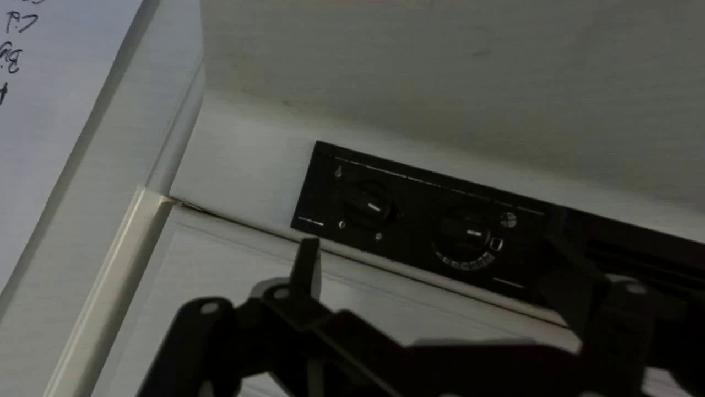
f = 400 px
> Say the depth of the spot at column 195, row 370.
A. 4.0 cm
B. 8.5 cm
B
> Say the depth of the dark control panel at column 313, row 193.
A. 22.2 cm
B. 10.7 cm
A
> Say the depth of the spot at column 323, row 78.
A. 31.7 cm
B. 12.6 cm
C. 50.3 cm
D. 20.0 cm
D
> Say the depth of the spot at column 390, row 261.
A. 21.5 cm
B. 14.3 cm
A
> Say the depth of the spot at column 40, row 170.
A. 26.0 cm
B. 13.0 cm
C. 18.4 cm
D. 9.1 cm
A
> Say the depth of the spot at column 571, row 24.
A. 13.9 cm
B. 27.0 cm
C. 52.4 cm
A
